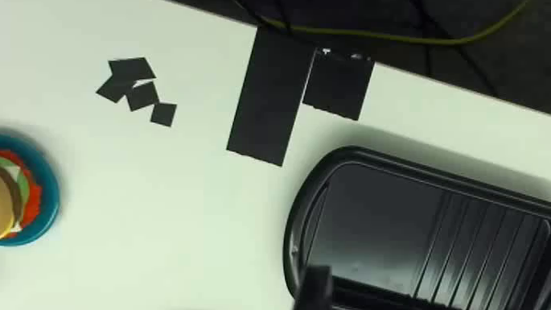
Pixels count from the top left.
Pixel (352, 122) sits 20.0 inches from the camera.
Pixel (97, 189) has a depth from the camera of 21.6 inches.
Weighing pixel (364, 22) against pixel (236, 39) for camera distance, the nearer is pixel (236, 39).
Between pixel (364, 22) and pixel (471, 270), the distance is 33.1 inches.
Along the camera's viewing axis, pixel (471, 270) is 20.5 inches out.
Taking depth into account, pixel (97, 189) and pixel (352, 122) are 9.1 inches apart.
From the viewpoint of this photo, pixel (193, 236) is 21.5 inches away.
